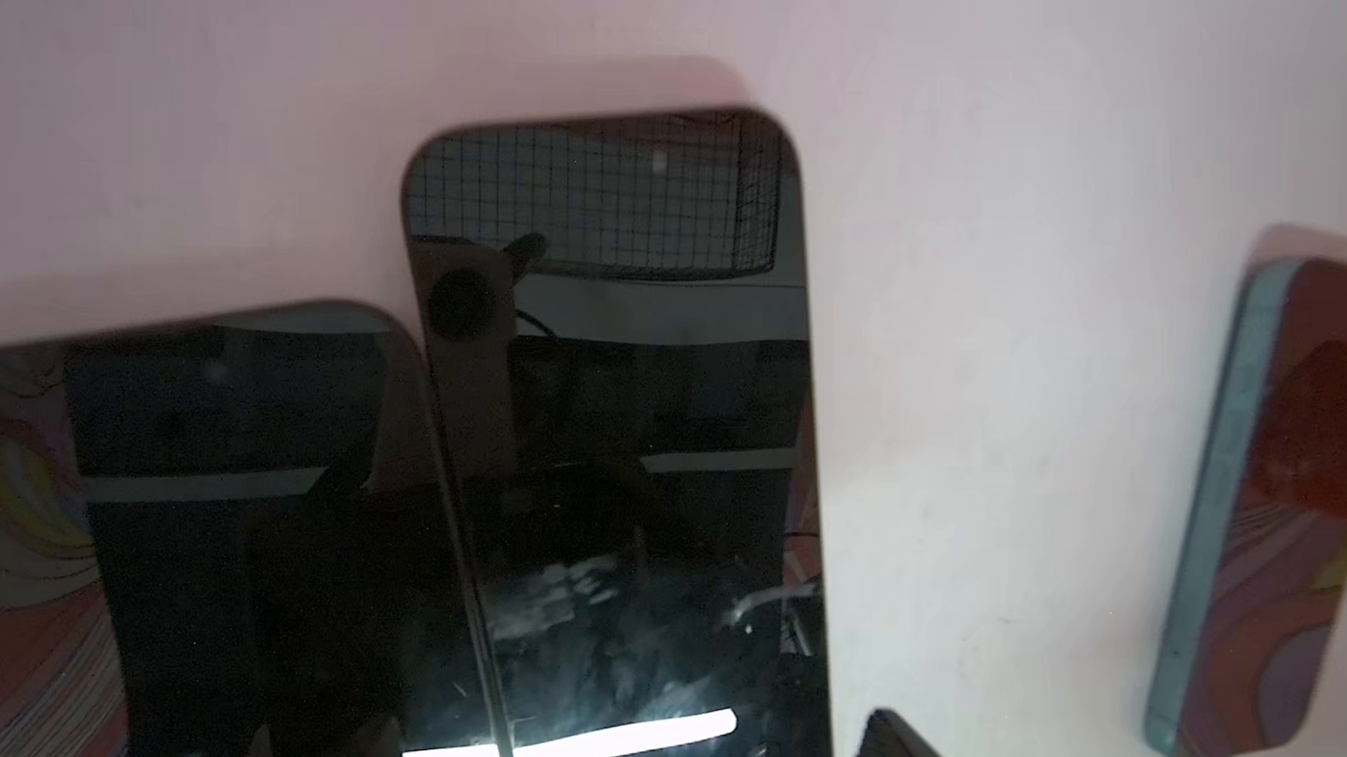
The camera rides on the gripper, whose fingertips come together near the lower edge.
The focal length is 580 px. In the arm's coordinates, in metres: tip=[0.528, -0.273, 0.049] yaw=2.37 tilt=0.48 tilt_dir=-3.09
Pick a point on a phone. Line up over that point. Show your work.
Phone: at (1257, 558)
Spot straight below the gripper: (592, 679)
Gap right in the picture ≈ 0.209 m
Gap up in the picture ≈ 0.001 m
Picture right, in the arm's axes = (cos(yaw), sin(yaw)) = (cos(2.37), sin(2.37)) = (-0.717, 0.697)
Picture up, in the arm's axes = (-sin(yaw), cos(yaw)) = (-0.697, -0.717)
Move = gap right × picture right + gap up × picture up = 0.209 × (-0.717, 0.697) + 0.001 × (-0.697, -0.717) = (-0.151, 0.145) m
Goal = tip + move = (0.528, -0.273) + (-0.151, 0.145) = (0.377, -0.128) m
Distance to move = √((-0.151)² + 0.145²) = 0.209 m
Lined up already (within 0.02 m)? 0.209 ≥ 0.02, so no
